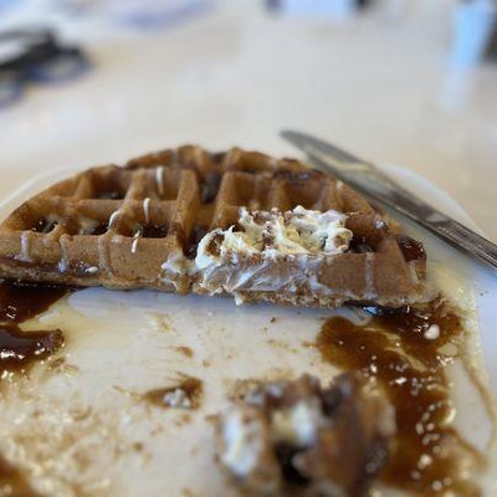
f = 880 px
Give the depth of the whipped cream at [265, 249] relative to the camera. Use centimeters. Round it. 36 centimeters
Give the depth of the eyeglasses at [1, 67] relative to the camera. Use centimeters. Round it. 59 centimeters
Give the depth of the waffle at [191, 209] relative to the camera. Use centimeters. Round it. 39 centimeters
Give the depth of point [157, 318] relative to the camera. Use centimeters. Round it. 37 centimeters
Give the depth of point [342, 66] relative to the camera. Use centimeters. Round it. 62 centimeters
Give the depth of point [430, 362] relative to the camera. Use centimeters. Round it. 34 centimeters
